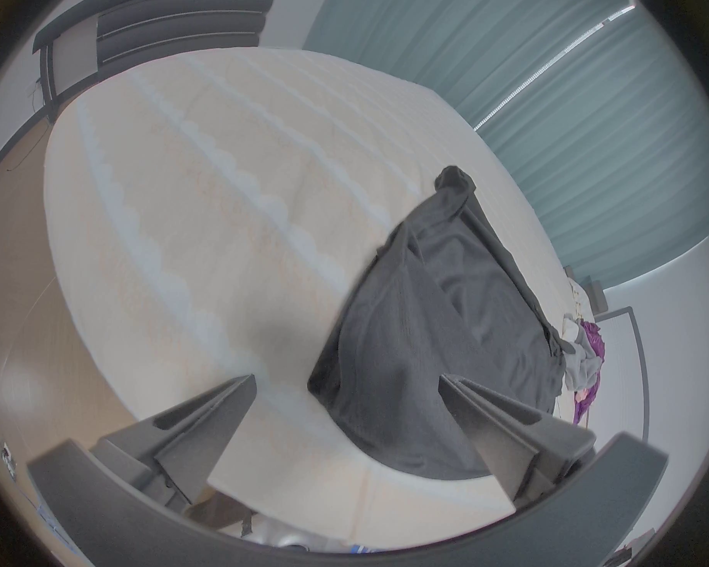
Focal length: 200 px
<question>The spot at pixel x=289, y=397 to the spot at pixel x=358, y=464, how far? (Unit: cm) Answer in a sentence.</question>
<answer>Measured in 3D, the distance from the spot at pixel x=289, y=397 to the spot at pixel x=358, y=464 is 6.3 cm.</answer>
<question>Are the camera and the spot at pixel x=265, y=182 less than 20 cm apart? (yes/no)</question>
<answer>Yes</answer>
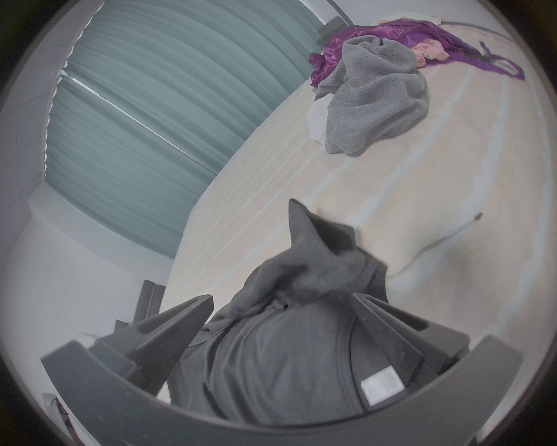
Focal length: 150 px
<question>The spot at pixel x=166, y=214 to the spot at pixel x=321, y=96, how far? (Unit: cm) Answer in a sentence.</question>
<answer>Measured in 3D, the distance from the spot at pixel x=166, y=214 to the spot at pixel x=321, y=96 is 198.3 cm.</answer>
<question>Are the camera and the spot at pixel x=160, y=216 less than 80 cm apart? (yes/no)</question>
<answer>No</answer>
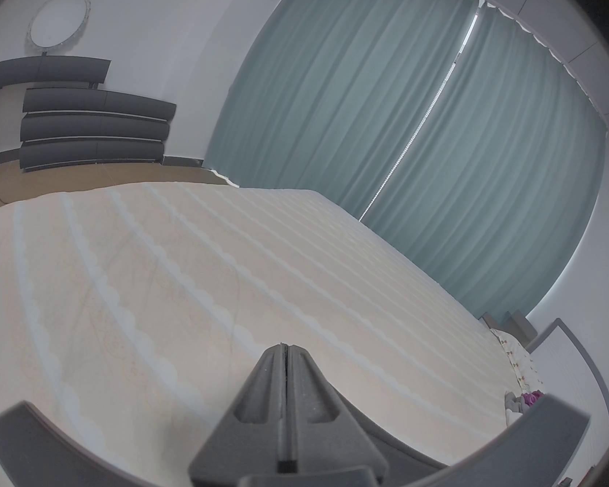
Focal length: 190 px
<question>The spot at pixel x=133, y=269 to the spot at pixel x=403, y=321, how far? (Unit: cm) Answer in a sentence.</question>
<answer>Measured in 3D, the distance from the spot at pixel x=133, y=269 to the spot at pixel x=403, y=321 is 48.0 cm.</answer>
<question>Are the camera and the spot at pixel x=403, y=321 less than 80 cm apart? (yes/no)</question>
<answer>Yes</answer>
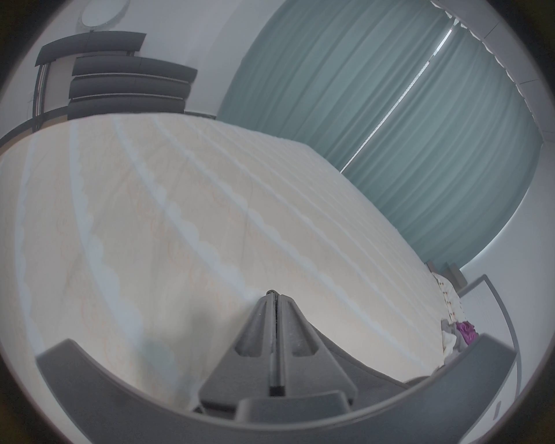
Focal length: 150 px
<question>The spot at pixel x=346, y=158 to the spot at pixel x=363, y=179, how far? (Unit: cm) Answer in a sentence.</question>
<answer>Measured in 3D, the distance from the spot at pixel x=346, y=158 to the spot at pixel x=363, y=179 is 24.2 cm.</answer>
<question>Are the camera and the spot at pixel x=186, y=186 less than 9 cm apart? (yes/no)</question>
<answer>No</answer>
